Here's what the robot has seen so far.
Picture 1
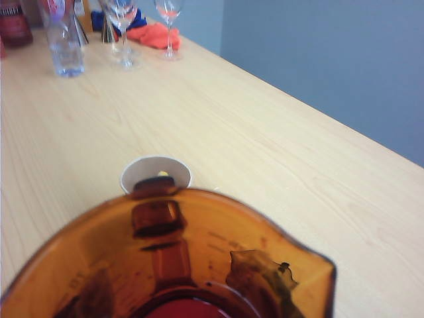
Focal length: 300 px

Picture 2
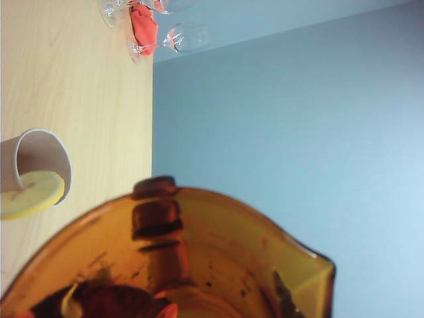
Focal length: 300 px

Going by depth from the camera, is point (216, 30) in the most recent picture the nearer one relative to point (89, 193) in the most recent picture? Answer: No
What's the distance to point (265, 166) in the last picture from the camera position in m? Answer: 1.92 metres
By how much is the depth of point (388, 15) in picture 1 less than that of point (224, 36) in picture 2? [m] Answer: 0.99 metres
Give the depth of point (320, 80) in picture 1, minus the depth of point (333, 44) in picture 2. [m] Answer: -0.40 metres
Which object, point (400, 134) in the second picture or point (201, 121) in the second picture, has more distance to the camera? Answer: Point (201, 121) in the second picture
